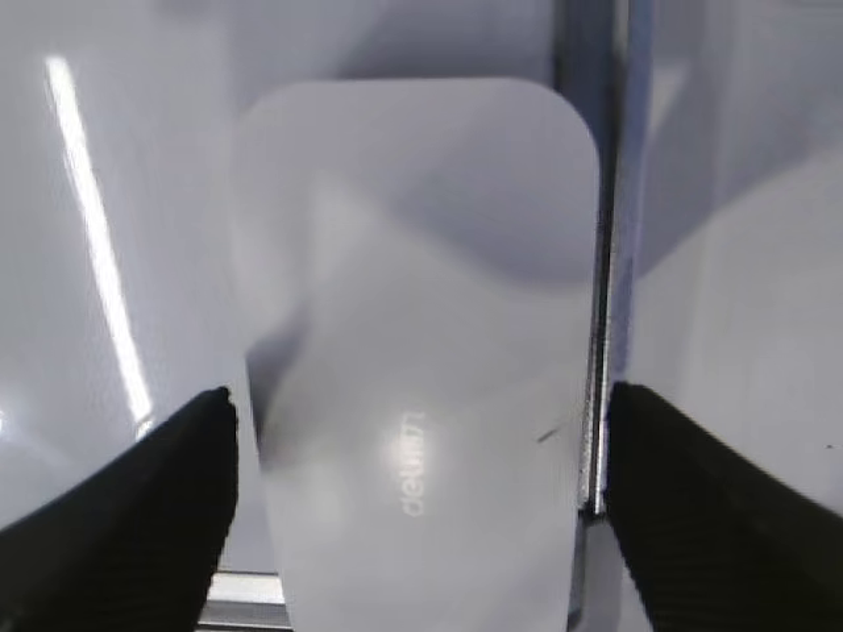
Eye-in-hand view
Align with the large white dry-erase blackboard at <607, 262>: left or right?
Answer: right
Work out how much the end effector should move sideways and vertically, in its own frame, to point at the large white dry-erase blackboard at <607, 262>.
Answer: right: 3.9 cm and up: 2.4 cm
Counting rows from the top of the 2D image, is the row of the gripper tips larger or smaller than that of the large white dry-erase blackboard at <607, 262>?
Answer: larger
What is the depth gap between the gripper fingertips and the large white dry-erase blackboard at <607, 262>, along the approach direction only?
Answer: 2.1 cm
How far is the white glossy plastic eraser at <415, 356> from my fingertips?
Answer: 1.7 cm
